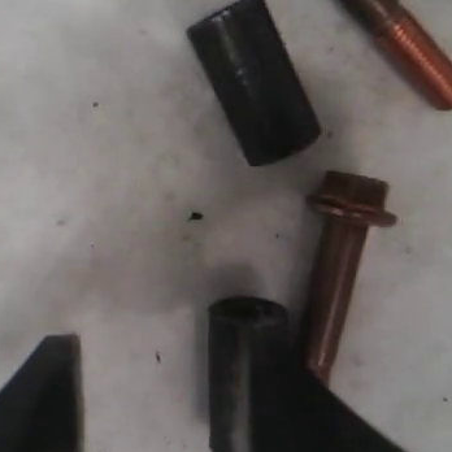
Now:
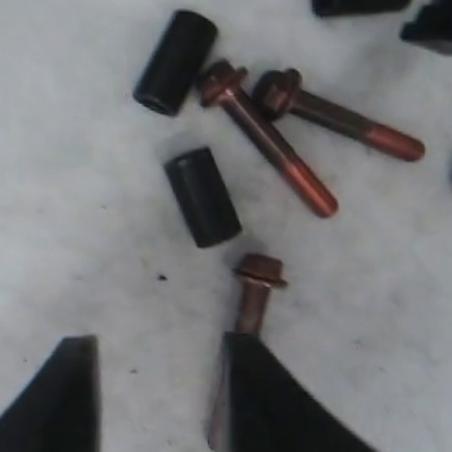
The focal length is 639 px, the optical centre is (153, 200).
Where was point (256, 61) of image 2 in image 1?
out of view
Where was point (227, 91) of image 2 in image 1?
out of view
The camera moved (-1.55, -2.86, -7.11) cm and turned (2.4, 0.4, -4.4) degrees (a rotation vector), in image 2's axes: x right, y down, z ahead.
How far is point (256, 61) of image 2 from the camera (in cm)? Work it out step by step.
In image 1: out of view, so can't triangulate
Depth ≈ 24.6 cm
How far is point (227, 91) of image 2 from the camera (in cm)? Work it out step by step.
In image 1: out of view, so can't triangulate
Depth ≈ 23.4 cm
